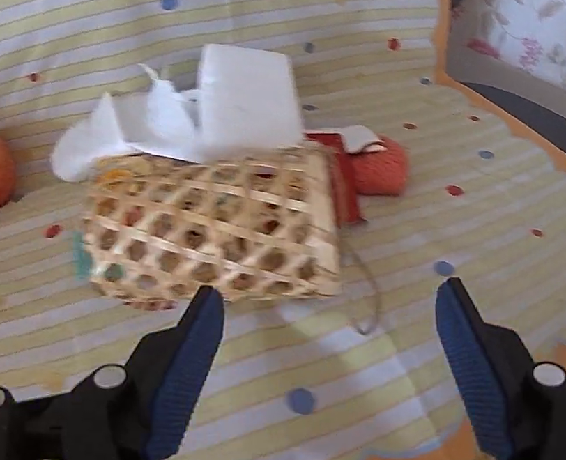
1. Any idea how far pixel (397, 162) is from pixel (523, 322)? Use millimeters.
It comes to 160 millimeters.
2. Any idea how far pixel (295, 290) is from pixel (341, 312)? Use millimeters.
It comes to 44 millimeters.
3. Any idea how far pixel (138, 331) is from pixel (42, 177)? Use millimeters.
It comes to 233 millimeters.
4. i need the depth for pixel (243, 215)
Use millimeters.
Around 201 millimeters.
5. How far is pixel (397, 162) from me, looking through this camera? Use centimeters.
33 centimeters from the camera.
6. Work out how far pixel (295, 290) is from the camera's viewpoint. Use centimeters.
22 centimeters, roughly.
